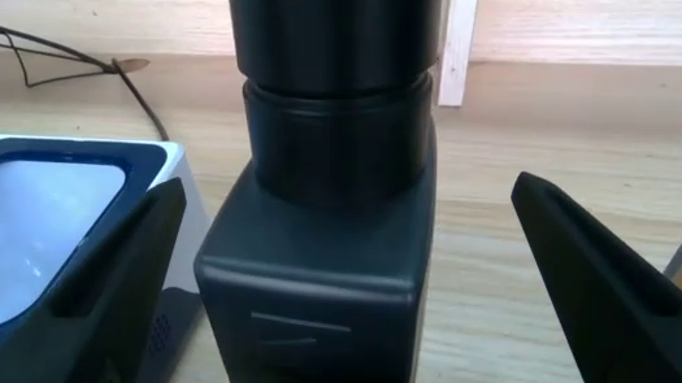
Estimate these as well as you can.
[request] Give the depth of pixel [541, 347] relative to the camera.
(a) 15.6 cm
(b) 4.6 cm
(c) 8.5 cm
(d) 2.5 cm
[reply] a
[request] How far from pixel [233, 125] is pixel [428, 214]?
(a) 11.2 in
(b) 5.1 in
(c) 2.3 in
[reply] a
